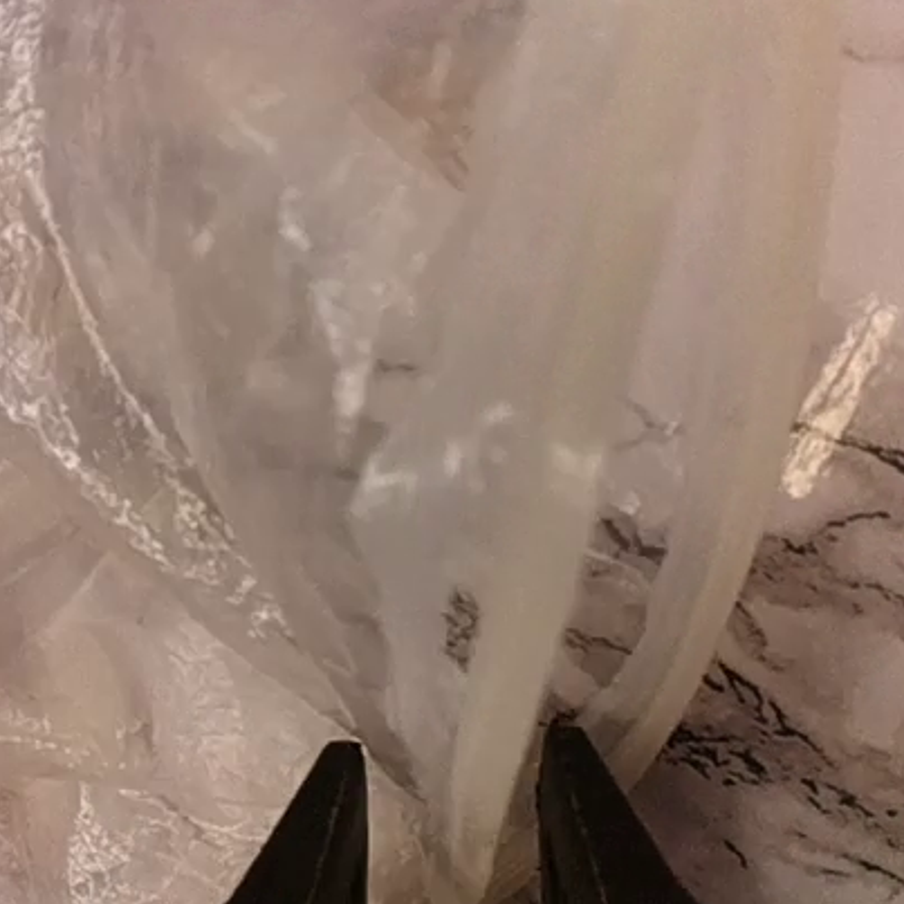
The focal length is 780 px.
Q1. Shift the hand to face the bag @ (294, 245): how much over and up or down (cm)? Answer in JSON. Use signs: + is left and up.
A1. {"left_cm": 2.6, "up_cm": 5.1}

Q2. In the direction the gripper is pointing, how far off is the bag (cm)? Answer in JSON.
A2. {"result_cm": 6.8}

